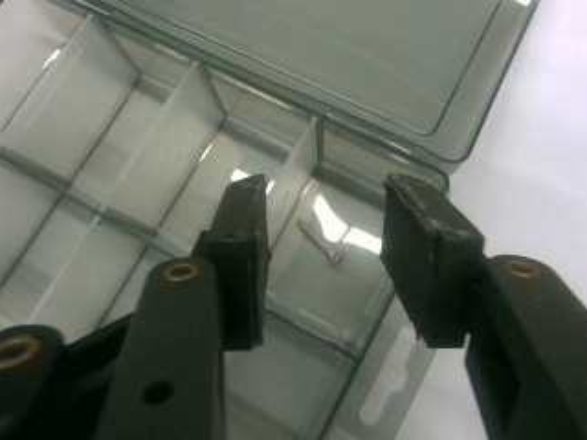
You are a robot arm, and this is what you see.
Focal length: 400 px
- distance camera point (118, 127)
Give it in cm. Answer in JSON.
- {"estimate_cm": 18.6}
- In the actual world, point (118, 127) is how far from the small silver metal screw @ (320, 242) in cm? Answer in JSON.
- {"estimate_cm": 10.8}
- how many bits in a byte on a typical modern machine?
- eight bits
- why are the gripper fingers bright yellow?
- They aren't yellow, they're black or very dark grey.
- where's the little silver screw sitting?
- in a corner compartment of the clear plastic box
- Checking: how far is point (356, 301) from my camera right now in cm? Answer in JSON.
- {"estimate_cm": 16.1}
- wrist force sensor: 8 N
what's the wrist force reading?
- The wrist force sensor reads 8 N.
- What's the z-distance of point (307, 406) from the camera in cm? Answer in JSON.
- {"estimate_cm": 15.4}
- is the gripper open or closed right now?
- The gripper is open.
